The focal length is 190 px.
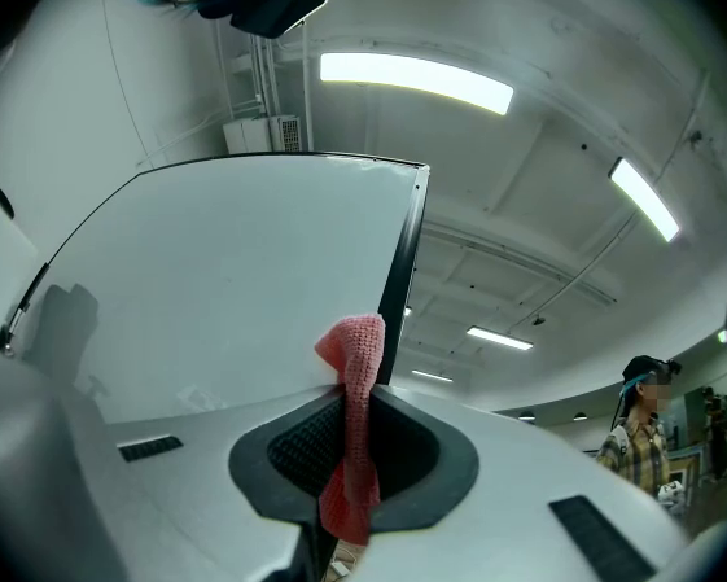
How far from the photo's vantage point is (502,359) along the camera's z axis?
3932 millimetres

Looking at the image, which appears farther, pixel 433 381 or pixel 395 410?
pixel 433 381

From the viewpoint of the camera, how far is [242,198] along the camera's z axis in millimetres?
256

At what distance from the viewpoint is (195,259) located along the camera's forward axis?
7.22 inches

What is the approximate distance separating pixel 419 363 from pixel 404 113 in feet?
16.757

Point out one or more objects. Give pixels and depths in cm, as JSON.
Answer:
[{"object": "whiteboard", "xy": [211, 292], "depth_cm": 15.9}, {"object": "pink cloth", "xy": [355, 355], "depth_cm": 9.8}]

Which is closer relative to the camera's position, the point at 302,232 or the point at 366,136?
the point at 302,232

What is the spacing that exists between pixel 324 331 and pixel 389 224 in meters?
0.141

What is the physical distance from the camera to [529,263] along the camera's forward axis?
210.7 centimetres

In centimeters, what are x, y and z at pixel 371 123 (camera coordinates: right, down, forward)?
(7.6, -159.7, 154.5)

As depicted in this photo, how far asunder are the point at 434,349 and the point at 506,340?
2.460 m

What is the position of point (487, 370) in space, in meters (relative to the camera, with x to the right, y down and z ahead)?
(3.167, 2.008, 4.313)

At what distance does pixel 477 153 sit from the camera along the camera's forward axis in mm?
1496

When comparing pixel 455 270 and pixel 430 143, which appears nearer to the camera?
pixel 430 143

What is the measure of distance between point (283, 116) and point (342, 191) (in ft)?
5.870

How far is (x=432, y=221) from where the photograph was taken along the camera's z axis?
223.5 cm

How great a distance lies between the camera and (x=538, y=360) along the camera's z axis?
3.087 m

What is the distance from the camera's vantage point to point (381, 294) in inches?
6.31
